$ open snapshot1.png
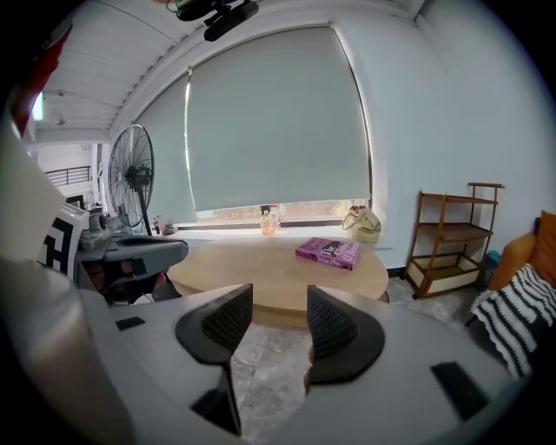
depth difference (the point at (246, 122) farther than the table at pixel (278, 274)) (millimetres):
519
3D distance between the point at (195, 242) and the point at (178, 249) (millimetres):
1280
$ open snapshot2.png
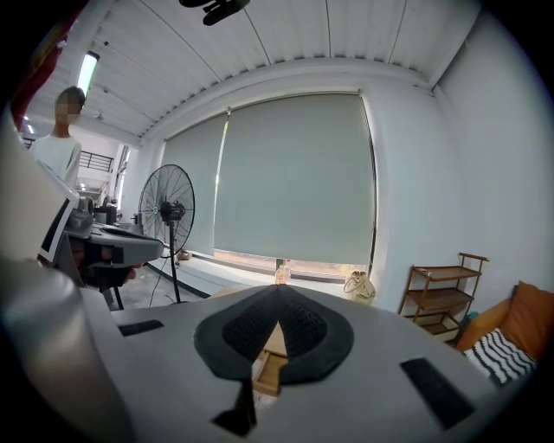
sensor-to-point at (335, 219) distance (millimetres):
1156
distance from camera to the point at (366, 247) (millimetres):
1077
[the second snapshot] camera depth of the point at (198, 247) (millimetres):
1605
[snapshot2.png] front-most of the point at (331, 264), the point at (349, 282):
point at (349, 282)
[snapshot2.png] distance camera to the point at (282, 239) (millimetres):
1290
